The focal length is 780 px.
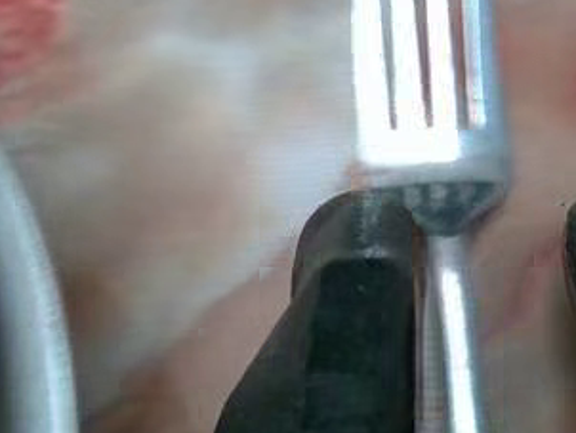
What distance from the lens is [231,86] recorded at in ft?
0.451

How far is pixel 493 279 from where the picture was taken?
0.355ft

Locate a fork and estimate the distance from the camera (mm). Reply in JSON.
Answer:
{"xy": [424, 65], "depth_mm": 124}

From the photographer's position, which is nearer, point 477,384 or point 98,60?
point 477,384

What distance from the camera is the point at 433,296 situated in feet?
0.350

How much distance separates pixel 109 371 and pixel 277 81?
0.058 metres

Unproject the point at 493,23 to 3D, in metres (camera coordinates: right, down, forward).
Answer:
(0.037, -0.034, 0.134)

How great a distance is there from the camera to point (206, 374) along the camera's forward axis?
10.5 centimetres

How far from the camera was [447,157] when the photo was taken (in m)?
0.117

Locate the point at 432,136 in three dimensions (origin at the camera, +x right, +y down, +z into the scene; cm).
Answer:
(2.3, -1.3, 11.8)

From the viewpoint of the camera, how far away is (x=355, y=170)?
0.119 meters

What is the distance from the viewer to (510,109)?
12.4cm

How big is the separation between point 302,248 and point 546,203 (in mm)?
45

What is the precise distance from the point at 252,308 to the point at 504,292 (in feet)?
0.118

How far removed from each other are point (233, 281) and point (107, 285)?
1.8 centimetres

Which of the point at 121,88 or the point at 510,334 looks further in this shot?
the point at 121,88

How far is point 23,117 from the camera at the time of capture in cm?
13.7
